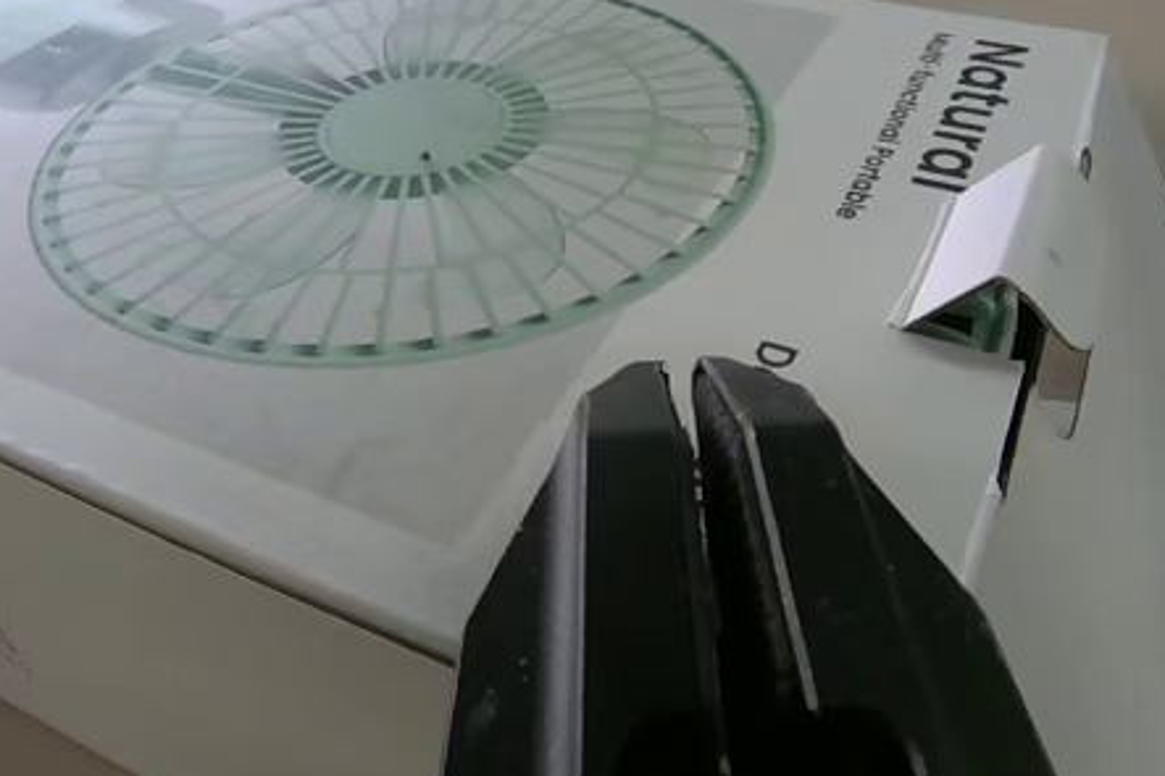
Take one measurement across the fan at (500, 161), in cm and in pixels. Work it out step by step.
Actual span ~ 10.5 cm
Edge pixels: (33, 220), (767, 128)
Span in pixels = sqrt((767 - 33)**2 + (220 - 128)**2) = 740 px
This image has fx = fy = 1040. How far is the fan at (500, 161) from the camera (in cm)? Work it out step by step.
Distance from the camera = focal length * actual span / span in pixels = 1040 * 10.5 / 740 = 14.8 cm
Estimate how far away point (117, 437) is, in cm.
10.8
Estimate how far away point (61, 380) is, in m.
0.115
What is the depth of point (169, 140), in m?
0.156
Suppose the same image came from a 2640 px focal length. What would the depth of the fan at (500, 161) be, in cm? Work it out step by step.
Distance from the camera = focal length * actual span / span in pixels = 2640 * 10.5 / 740 = 37.5 cm
